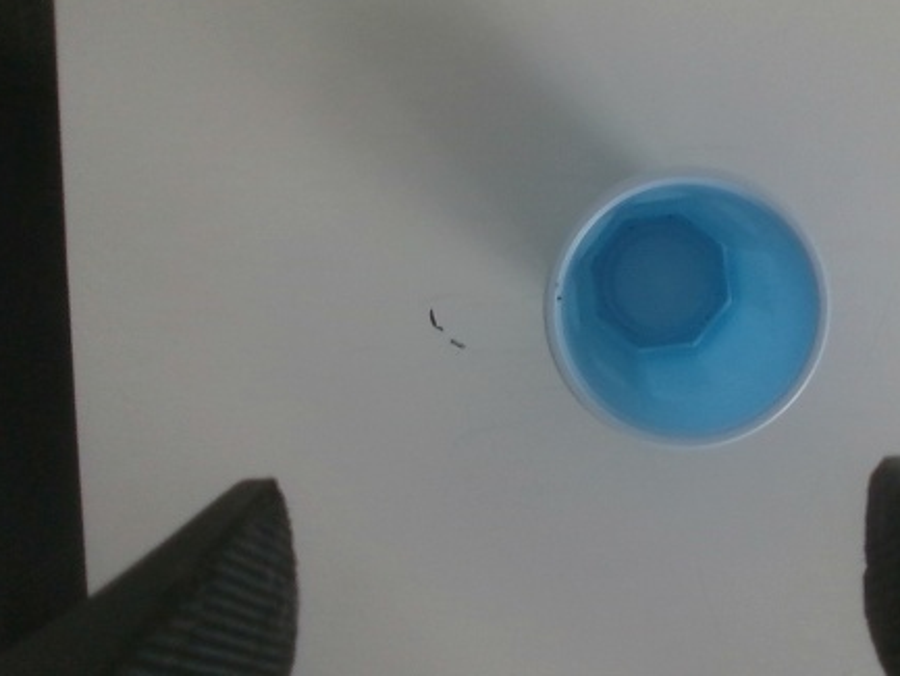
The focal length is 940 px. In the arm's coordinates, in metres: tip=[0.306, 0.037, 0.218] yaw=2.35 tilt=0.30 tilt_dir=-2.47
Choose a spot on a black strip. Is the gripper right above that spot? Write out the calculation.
Black strip: pixel (5, 281)
Going straight down, the gripper lands at: (552, 357)
Offset right in the picture ≈ -0.183 m
Offset up in the picture ≈ 0.031 m
Picture right, in the arm's axes = (cos(yaw), sin(yaw)) = (cos(2.35), sin(2.35)) = (-0.703, 0.711)
Picture up, in the arm's axes = (-sin(yaw), cos(yaw)) = (-0.711, -0.703)
Move = offset right * picture right + offset up * picture up = -0.183 * (-0.703, 0.711) + 0.031 * (-0.711, -0.703) = (0.107, -0.152) m
Goal = tip + move = (0.306, 0.037) + (0.107, -0.152) = (0.413, -0.115) m
Length of the move = sqrt(0.107^2 + (-0.152)^2) = 0.186 m
Lined up (within 0.02 m)? 0.186 >= 0.02, so no
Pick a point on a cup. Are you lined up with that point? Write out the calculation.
Cup: pixel (691, 313)
Going straight down, the gripper lands at: (552, 357)
Offset right in the picture ≈ 0.047 m
Offset up in the picture ≈ 0.013 m
Picture right, in the arm's axes = (cos(yaw), sin(yaw)) = (cos(2.35), sin(2.35)) = (-0.703, 0.711)
Picture up, in the arm's axes = (-sin(yaw), cos(yaw)) = (-0.711, -0.703)
Move = offset right * picture right + offset up * picture up = 0.047 * (-0.703, 0.711) + 0.013 * (-0.711, -0.703) = (-0.042, 0.024) m
Goal = tip + move = (0.306, 0.037) + (-0.042, 0.024) = (0.264, 0.061) m
Length of the move = sqrt((-0.042)^2 + 0.024^2) = 0.048 m
Lined up (within 0.02 m)? 0.048 >= 0.02, so no
